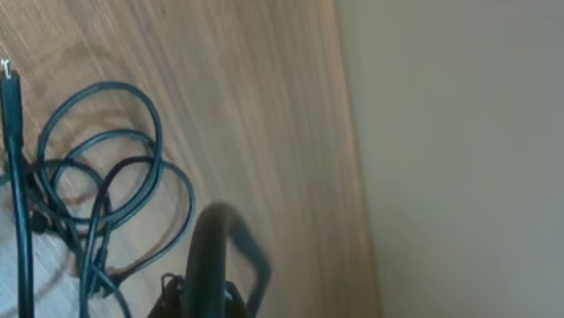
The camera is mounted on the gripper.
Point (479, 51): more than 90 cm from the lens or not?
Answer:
no
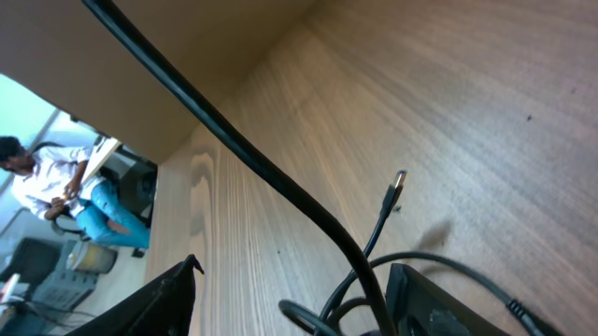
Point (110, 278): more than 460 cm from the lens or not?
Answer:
no
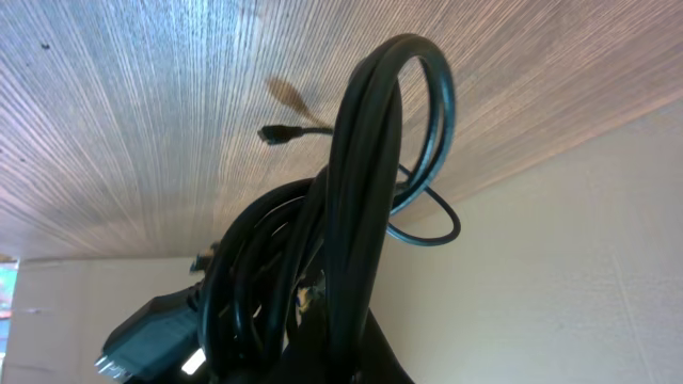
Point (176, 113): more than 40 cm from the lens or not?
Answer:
no
